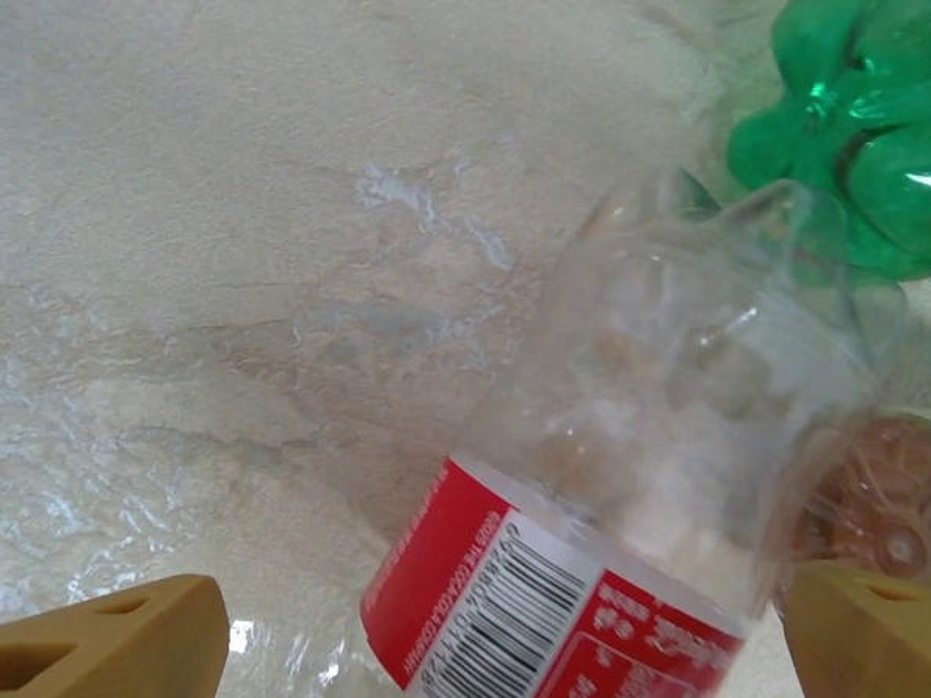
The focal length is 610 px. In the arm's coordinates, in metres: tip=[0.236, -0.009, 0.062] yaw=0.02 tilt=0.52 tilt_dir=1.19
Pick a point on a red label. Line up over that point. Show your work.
Red label: at (627, 667)
Spot straight below the gripper: (500, 595)
Error right in the image ≈ 0.016 m
Error up in the image ≈ -0.008 m
Image right, in the arm's axes = (cos(yaw), sin(yaw)) = (cos(0.02), sin(0.02)) = (1.000, 0.020)
Image up, in the arm's axes = (-sin(yaw), cos(yaw)) = (-0.020, 1.000)
Move = error right × image right + error up × image up = 0.016 × (1.000, 0.020) + (-0.008) × (-0.020, 1.000) = (0.016, -0.008) m
New position = tip + move = (0.236, -0.009) + (0.016, -0.008) = (0.252, -0.017) m
Length of the move = √(0.016² + (-0.008)²) = 0.018 m
Lined up to begin with (within 0.02 m)? 0.018 < 0.02, so yes
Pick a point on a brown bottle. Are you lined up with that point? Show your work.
Brown bottle: at (909, 502)
Spot straight below the gripper: (500, 595)
Error right in the image ≈ 0.080 m
Error up in the image ≈ 0.010 m
Image right, in the arm's axes = (cos(yaw), sin(yaw)) = (cos(0.02), sin(0.02)) = (1.000, 0.020)
Image up, in the arm's axes = (-sin(yaw), cos(yaw)) = (-0.020, 1.000)
Move = error right × image right + error up × image up = 0.080 × (1.000, 0.020) + 0.010 × (-0.020, 1.000) = (0.080, 0.012) m
New position = tip + move = (0.236, -0.009) + (0.080, 0.012) = (0.316, 0.003) m
Length of the move = √(0.080² + 0.012²) = 0.081 m
Lined up (within 0.02 m)? 0.081 ≥ 0.02, so no
